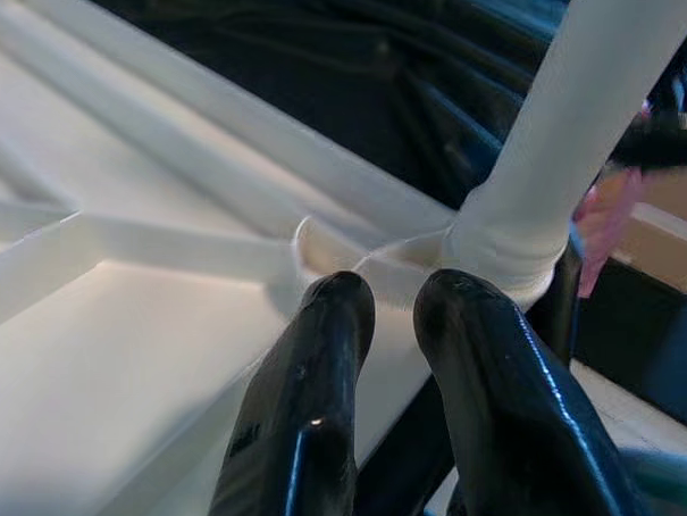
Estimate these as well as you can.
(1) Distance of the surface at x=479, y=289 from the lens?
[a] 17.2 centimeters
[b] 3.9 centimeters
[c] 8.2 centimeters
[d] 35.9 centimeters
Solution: c
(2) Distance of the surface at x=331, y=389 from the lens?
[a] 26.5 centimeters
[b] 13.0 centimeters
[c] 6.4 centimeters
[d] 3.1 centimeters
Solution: c
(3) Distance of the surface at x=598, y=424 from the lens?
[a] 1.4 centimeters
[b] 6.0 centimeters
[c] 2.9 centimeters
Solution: b
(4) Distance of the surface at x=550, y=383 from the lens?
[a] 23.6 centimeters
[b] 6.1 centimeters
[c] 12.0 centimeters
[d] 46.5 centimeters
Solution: b
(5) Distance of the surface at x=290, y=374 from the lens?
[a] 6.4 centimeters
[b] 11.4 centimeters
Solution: a
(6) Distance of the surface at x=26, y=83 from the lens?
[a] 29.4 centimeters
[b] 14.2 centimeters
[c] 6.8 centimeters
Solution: a
